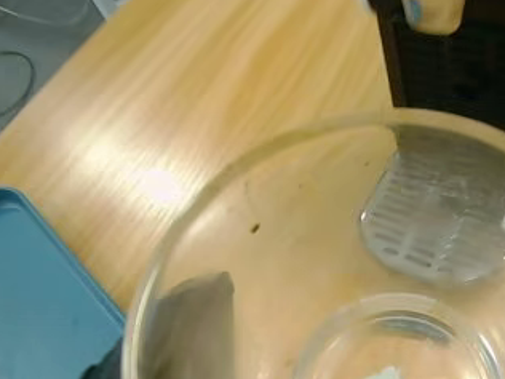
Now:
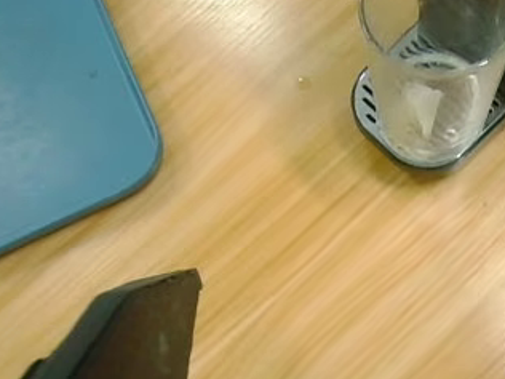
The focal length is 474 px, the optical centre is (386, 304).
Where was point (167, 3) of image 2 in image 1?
[135, 226]
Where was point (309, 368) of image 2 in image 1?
out of view
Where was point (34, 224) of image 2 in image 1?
out of view
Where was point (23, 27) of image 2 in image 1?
out of view
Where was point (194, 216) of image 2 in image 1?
out of view
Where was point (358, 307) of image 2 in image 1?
out of view
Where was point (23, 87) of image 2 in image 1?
out of view
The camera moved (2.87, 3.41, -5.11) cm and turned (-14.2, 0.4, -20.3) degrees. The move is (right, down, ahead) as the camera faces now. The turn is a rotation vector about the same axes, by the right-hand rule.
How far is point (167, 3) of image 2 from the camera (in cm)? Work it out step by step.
Same point in image 1: (135, 226)
Lens distortion: small
Without the rotation = (135, 226) rotated by (14.2, -0.4, 20.3) degrees = (174, 4)
Disparity in x = 174 - 167 = 7 px, too small to triangulate
Depth by eye ≈ 33.8 cm
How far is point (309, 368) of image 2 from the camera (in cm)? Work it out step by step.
Same point in image 1: out of view, so can't triangulate
Depth by eye ≈ 28.8 cm
